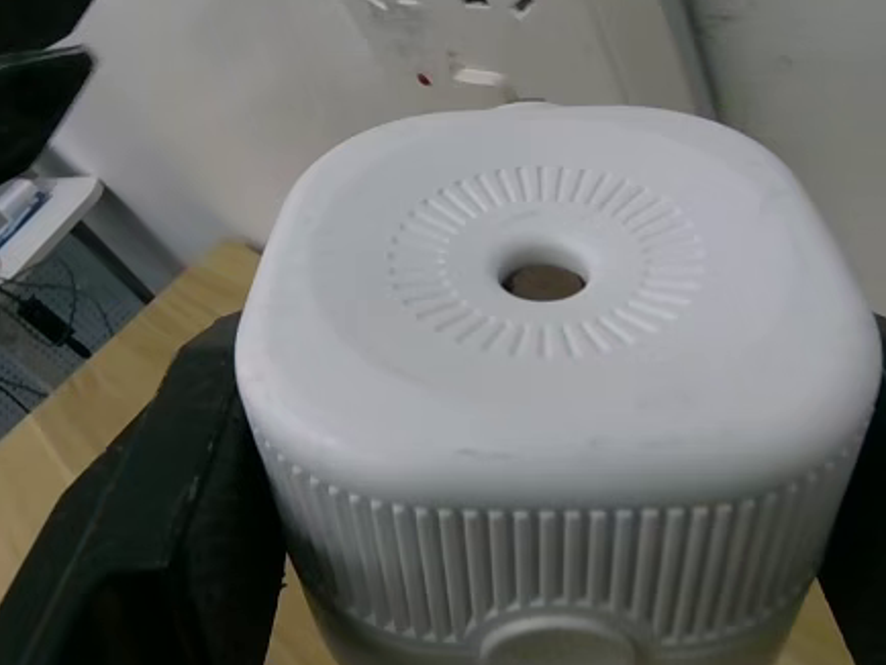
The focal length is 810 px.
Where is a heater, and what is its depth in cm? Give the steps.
Location: (560, 337)
Edge pixels: (248, 414), (872, 414)
Span in pixels = 872 - 248 = 624 px
Physical span ~ 5.0 cm
Distance = focal length * physical span / span in pixels = 810 * 5.0 / 624 = 6.5 cm
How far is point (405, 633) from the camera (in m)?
0.07
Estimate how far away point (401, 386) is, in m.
0.06
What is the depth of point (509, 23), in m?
0.17
